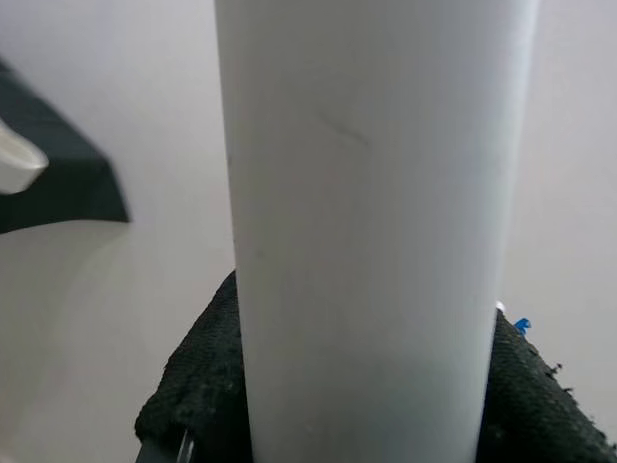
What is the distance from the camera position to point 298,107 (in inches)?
2.23

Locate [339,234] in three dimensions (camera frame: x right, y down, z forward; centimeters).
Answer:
(0.5, 0.0, 6.1)

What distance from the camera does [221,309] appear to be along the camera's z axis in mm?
73

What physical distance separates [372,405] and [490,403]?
20 millimetres

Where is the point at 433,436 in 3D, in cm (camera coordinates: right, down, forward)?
(1.8, 2.9, 5.7)

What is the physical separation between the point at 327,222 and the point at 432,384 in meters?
0.027

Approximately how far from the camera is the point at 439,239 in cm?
6.1

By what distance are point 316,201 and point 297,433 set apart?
0.034 m

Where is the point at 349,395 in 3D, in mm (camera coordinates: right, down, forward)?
(6, 23, 57)

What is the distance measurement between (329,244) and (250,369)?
0.022 metres

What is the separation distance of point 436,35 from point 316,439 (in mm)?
58

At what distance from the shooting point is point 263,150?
0.060m

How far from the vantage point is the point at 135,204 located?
66.2 centimetres

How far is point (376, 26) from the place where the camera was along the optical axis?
5.2 cm

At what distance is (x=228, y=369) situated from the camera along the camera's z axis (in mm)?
62

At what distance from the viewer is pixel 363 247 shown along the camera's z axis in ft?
0.200

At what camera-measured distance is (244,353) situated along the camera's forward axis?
0.205 ft
